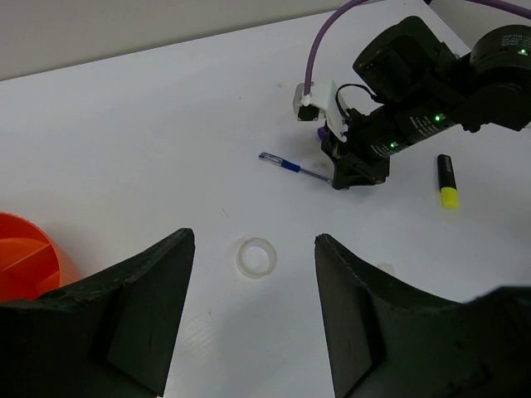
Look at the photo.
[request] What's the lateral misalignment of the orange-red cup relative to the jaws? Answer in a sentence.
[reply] Laterally, the orange-red cup lies away from the gripper tips by 21.3 cm to the left.
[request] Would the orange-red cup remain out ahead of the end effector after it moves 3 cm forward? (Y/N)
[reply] Y
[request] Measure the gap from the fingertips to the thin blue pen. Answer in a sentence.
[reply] The thin blue pen sits 36.4 cm from the gripper's fingertips.
